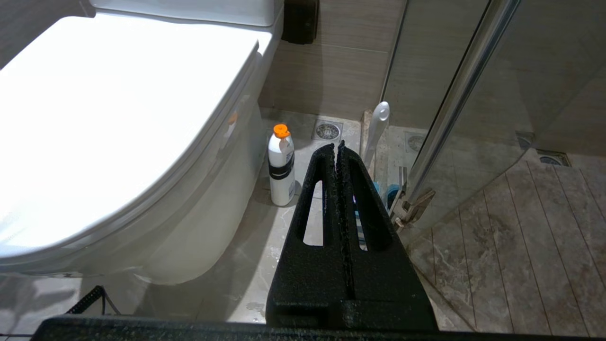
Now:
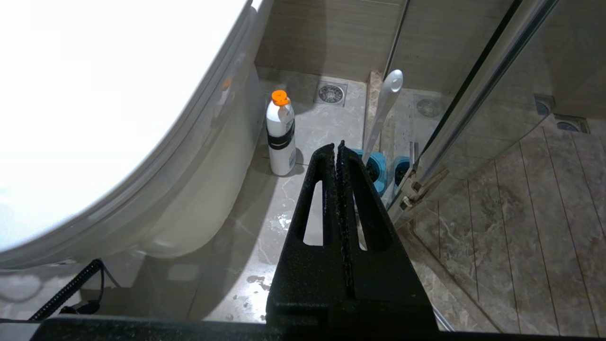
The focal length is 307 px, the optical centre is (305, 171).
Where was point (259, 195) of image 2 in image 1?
[260, 225]
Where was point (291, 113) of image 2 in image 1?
[291, 145]
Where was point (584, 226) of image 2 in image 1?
[574, 253]
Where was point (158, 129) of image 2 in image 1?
[174, 151]
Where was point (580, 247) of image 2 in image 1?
[571, 273]
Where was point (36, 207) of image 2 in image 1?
[64, 215]
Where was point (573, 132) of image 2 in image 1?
[555, 165]
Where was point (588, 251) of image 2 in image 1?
[580, 277]
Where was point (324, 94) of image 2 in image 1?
[321, 132]
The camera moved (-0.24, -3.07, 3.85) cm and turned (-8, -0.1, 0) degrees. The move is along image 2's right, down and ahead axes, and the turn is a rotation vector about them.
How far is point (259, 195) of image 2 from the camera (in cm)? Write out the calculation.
In image 1: (260, 225)
Lens distortion: small
Without the rotation = (260, 225) rotated by (8, 0.1, 0) degrees = (261, 182)
Disparity in y = 182 - 195 = -13 px
Pixels from centre = 182 - 171 = 11 px
Depth = (focal length * move down - pixels from centre * move ahead) / disparity = (307 * (-3.07) - 11 * 3.85) / (-13) = (-942.49 - 42.35) / (-13) = -984.84 / (-13) = 75.8 cm
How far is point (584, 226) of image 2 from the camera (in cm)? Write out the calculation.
In image 1: (574, 253)
Lens distortion: small
Without the rotation = (574, 253) rotated by (8, 0.1, 0) degrees = (568, 209)
Disparity in y = 209 - 226 = -17 px
Pixels from centre = 209 - 171 = 38 px
Depth = (focal length * move down - pixels from centre * move ahead) / disparity = (307 * (-3.07) - 38 * 3.85) / (-17) = (-942.49 - 146.3) / (-17) = -1088.79 / (-17) = 64.0 cm
